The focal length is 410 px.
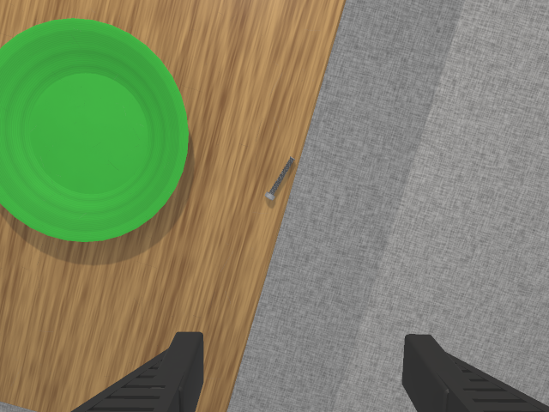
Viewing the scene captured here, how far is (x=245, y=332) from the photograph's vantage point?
408 mm

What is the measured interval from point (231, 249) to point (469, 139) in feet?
2.985

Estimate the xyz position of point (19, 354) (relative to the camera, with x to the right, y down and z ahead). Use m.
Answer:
(-0.257, 0.149, 0.415)

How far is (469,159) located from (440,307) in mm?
411

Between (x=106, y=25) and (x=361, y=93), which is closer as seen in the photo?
(x=106, y=25)

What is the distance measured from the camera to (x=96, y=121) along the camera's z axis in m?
0.383

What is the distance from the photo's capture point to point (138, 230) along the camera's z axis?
0.398 metres

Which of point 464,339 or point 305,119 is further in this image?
point 464,339

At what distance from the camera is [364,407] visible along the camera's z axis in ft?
3.856

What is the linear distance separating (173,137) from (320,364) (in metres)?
0.967

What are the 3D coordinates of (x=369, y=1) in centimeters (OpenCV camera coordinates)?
(24.2, -52.2, 105.2)

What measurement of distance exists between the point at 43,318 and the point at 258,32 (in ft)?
1.139

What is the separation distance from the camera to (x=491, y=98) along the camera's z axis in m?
1.073

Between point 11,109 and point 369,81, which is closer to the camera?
point 11,109

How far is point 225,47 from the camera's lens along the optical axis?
378mm

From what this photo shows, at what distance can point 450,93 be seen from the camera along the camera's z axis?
1073 millimetres

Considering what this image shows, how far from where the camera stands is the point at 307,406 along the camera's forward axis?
1179mm
